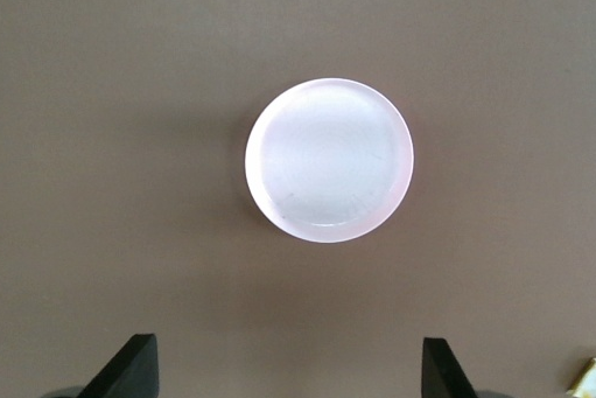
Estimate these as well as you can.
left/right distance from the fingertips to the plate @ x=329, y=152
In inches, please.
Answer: right: 0.8 inches
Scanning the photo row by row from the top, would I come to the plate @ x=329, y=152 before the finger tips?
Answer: yes
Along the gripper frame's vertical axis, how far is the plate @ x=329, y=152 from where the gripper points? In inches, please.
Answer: up: 2.2 inches
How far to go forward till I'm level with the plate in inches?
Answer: approximately 13.8 inches
